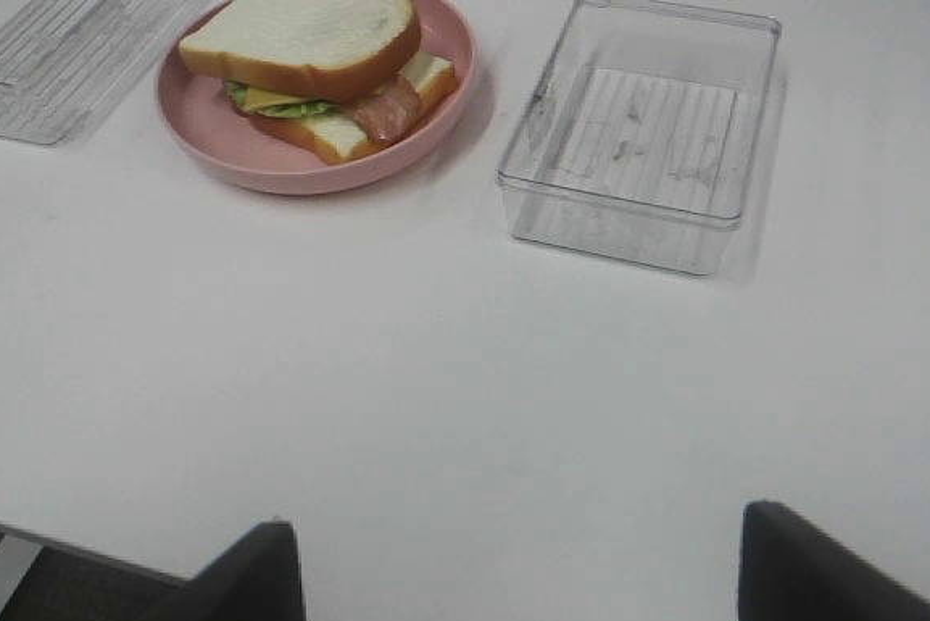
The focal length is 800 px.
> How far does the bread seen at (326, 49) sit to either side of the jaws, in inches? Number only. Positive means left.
3.9
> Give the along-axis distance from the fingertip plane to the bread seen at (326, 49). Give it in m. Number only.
0.411
